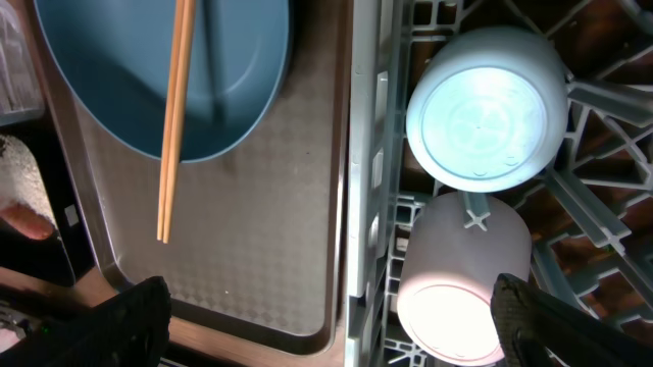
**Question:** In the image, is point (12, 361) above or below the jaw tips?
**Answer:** below

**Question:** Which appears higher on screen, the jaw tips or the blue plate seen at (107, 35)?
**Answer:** the blue plate seen at (107, 35)

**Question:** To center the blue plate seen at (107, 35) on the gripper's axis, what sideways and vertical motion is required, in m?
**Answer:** left: 0.180 meters / up: 0.069 meters

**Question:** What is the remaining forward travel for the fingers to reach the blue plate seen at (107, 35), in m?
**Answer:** 0.224 meters

